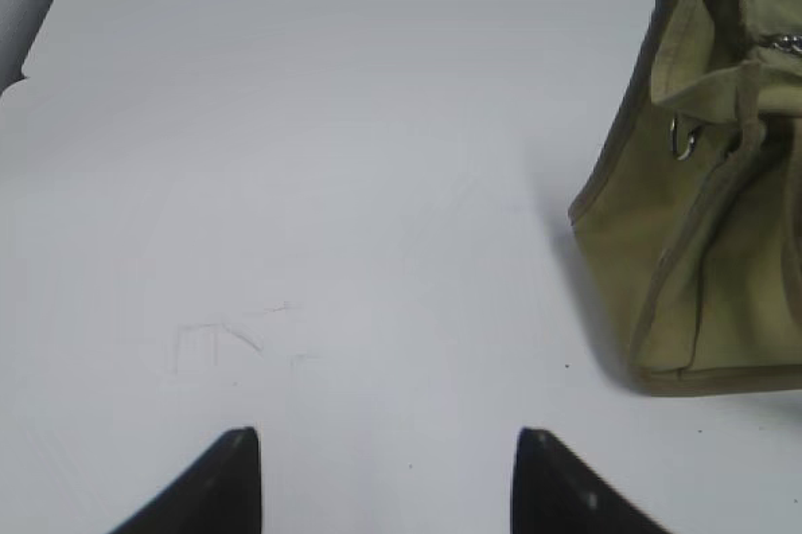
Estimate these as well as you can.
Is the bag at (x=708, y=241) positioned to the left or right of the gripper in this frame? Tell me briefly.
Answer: Easy: right.
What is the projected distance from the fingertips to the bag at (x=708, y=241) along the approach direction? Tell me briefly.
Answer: Something like 24.5 centimeters.
